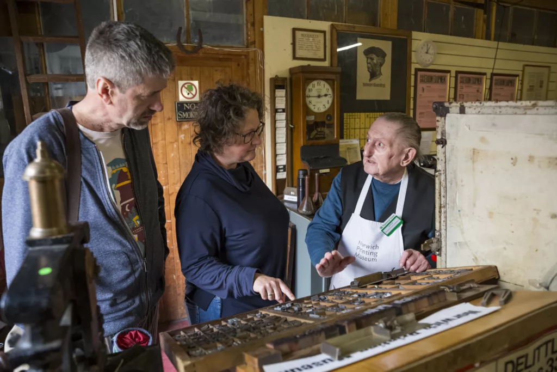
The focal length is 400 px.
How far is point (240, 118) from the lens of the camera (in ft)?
5.00

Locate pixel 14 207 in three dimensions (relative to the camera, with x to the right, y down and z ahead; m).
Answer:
(-0.69, 0.06, 1.05)

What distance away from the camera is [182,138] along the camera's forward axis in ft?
11.1

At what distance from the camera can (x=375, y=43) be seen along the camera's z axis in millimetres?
4023

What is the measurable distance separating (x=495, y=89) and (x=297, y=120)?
296cm

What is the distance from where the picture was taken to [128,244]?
1261mm

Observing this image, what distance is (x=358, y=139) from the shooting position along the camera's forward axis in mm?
4090

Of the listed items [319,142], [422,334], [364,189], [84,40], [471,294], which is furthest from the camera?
[319,142]

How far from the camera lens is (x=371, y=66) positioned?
4047 millimetres

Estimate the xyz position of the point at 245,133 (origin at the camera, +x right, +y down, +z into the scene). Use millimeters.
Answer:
(-126, -200, 1532)

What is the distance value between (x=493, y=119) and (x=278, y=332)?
81 centimetres

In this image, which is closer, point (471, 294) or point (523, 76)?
point (471, 294)

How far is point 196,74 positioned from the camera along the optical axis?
3369 millimetres

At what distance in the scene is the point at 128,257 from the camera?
49.9 inches

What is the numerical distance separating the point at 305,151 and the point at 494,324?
297 centimetres

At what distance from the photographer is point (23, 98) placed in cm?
272

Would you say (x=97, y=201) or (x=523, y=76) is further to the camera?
(x=523, y=76)

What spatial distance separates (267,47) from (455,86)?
2.44 meters

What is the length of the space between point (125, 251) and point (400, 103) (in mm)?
3704

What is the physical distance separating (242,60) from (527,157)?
2.87 meters

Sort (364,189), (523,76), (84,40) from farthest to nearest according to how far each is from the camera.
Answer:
(523,76), (84,40), (364,189)

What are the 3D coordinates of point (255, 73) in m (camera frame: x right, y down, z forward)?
(-0.20, -0.99, 3.54)

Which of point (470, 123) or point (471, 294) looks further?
point (470, 123)
